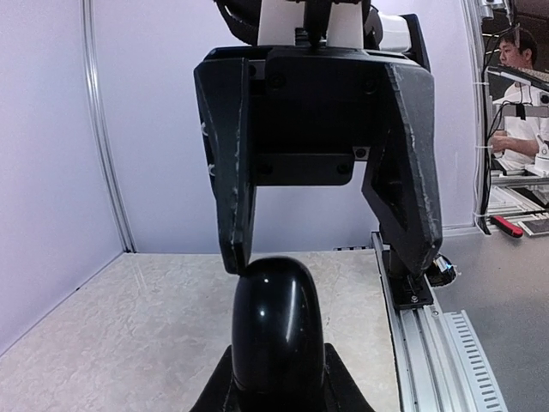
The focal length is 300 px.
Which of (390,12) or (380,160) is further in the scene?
(390,12)

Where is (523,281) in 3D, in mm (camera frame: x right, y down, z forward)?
(464, 140, 421)

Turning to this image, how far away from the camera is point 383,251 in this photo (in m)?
0.642

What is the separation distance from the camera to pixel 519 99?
0.542 meters

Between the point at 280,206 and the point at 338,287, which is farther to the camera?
the point at 280,206

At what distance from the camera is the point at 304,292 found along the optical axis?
0.073m

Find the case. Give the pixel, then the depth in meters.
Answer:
[276, 330], 0.064 meters

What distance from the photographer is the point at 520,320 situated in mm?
342

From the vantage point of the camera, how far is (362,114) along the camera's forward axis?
0.128 meters

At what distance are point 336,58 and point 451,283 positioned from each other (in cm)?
51.3

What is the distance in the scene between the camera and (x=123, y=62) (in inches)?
28.38

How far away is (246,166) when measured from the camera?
8.9 cm

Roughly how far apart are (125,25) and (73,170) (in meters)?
0.435

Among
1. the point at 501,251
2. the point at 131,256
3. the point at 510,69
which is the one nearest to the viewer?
the point at 510,69

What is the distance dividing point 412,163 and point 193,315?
51.6 centimetres

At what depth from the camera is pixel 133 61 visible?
0.715 m

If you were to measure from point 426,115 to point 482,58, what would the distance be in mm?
678

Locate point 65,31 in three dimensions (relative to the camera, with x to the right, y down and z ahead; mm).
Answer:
(-594, -497, 612)

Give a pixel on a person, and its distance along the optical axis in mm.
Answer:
[518,61], 483 mm
